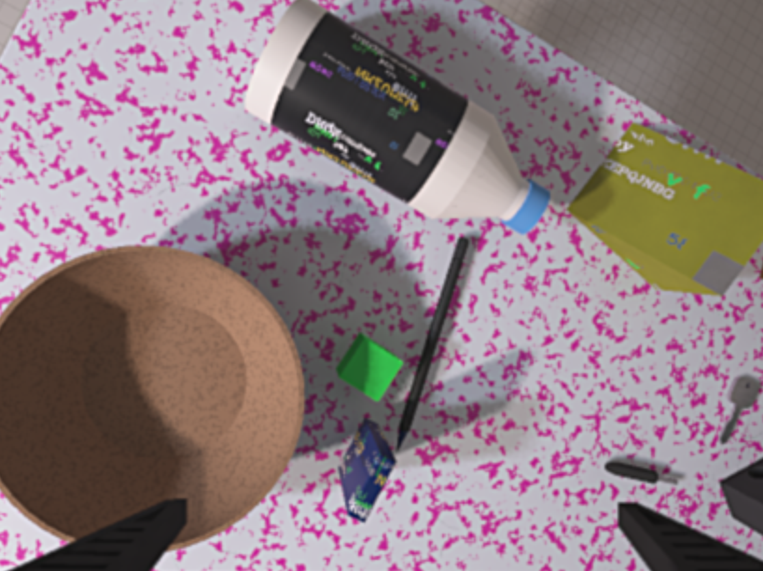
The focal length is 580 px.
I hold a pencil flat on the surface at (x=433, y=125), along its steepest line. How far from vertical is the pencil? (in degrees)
86
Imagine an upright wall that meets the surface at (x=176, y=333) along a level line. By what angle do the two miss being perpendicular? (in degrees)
0
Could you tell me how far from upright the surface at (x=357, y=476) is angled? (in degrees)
1
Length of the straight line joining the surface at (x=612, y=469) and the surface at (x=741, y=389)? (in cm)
11
